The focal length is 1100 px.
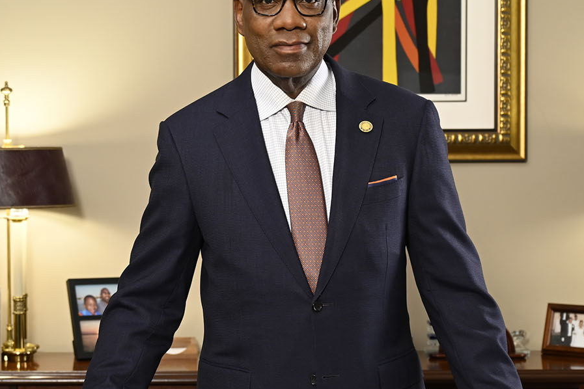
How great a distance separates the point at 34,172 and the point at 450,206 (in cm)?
152

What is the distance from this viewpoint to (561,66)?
376 cm

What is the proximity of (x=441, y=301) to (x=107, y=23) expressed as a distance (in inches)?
76.0

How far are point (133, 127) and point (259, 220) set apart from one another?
1601 mm

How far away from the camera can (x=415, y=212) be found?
2201 mm

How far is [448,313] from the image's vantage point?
2.11 metres

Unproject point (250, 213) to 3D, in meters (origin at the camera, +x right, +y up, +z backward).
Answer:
(-0.08, -0.04, -2.16)

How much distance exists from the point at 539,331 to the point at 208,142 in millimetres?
1921

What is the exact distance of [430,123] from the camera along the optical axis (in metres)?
2.24

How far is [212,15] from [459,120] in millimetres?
890

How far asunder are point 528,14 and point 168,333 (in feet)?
6.87

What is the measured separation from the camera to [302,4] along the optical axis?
6.71ft

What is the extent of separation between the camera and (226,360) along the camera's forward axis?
86.2 inches

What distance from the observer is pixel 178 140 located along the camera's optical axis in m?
2.24

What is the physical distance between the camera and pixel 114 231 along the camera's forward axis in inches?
144

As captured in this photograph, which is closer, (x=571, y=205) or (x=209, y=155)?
(x=209, y=155)

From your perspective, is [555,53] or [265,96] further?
[555,53]

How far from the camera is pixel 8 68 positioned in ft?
11.9

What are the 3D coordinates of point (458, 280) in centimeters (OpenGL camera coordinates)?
(32, -16, -211)

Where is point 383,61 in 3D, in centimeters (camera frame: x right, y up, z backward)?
(30, 44, -369)

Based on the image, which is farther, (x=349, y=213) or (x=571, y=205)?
(x=571, y=205)
